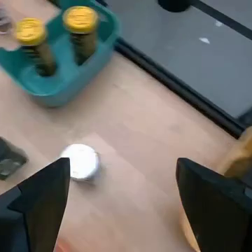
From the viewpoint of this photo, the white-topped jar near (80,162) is 287mm away.
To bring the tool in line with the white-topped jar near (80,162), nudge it left.
